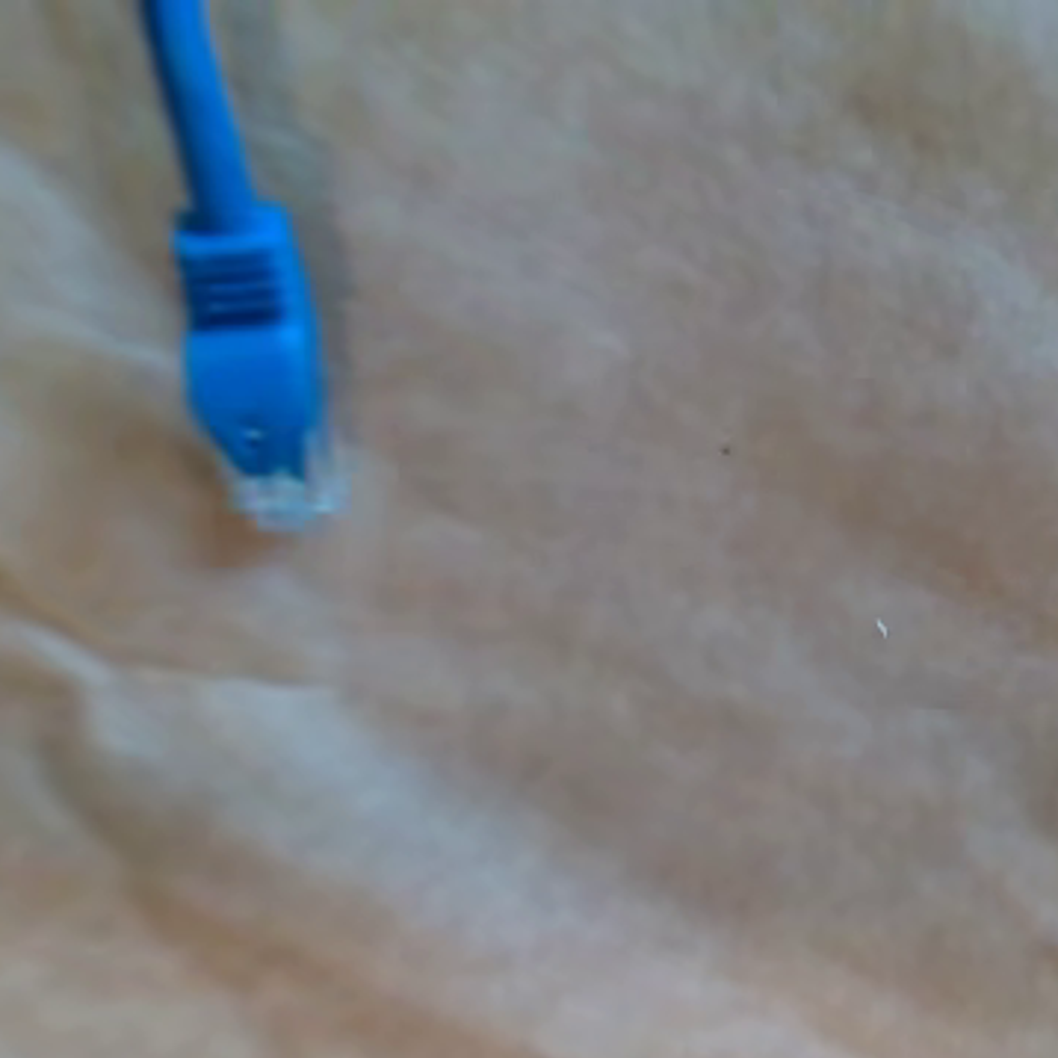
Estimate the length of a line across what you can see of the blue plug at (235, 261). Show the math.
Real span ≈ 1.3 cm
Endpoints: (181, 268), (299, 255)
Apparent span = sqrt((299 - 181)^2 + (268 - 255)^2) = 119 px
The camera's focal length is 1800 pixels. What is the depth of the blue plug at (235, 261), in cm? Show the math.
Distance = focal length * real span / apparent span = 1800 * 1.3 / 119 = 19.7 cm
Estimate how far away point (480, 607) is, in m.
0.227
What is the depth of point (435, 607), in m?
0.227
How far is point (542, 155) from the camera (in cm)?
20.7
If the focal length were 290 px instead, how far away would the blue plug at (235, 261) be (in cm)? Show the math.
Distance = focal length * real span / apparent span = 290 * 1.3 / 119 = 3.2 cm
